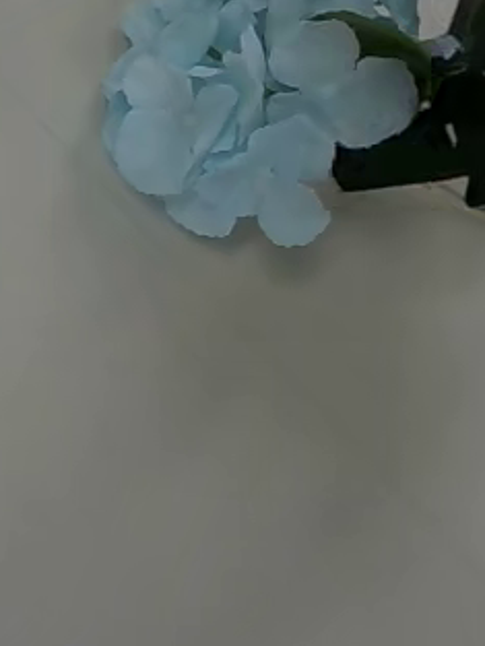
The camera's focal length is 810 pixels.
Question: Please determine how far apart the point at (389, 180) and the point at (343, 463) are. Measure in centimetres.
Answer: Roughly 13.5 centimetres

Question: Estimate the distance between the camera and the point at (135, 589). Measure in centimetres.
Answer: Roughly 34.0 centimetres

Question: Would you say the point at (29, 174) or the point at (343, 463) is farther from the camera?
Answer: The point at (343, 463)

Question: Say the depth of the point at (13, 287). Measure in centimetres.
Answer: Roughly 33.5 centimetres

